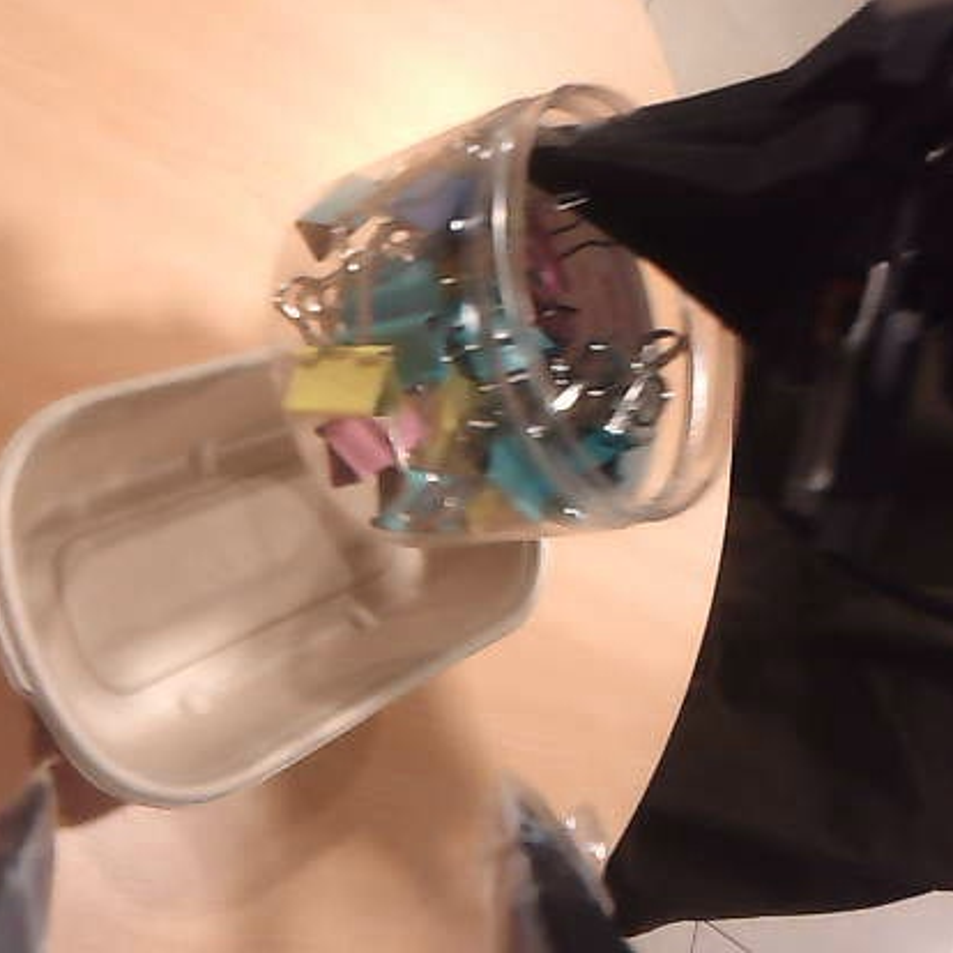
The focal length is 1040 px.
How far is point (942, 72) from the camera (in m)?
0.21
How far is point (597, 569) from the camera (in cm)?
44.7
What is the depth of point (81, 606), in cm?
31.3
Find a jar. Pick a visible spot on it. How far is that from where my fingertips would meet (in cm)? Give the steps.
Where the fingertips would meet: at (271, 822), depth ≈ 9.5 cm
Jar: at (496, 376), depth ≈ 20.8 cm
Ahead = object depth - fingertip depth = 20.8 - 9.5 = 11.3 cm
Right of the fingertips ≈ 3.4 cm
Down from the fingertips ≈ -4.3 cm
Distance = √(ahead² + right² + down²) = √(11.3² + 3.4² + (-4.3)²) = 12.6 cm
